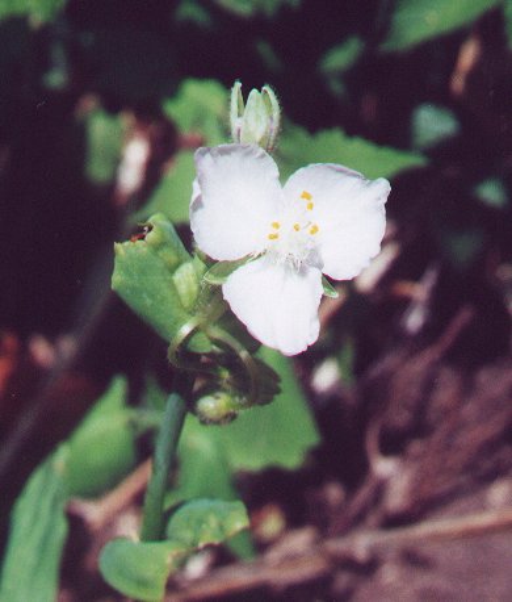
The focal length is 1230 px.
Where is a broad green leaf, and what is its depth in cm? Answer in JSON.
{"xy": [341, 153], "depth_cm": 22.6}
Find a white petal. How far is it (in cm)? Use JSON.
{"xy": [343, 216], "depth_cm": 16.4}
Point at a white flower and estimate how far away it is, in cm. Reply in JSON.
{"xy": [282, 237], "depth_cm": 16.4}
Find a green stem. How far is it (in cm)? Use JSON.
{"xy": [164, 460], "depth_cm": 17.6}
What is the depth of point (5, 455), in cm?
25.8
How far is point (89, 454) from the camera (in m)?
0.24
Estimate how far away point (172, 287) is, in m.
0.16
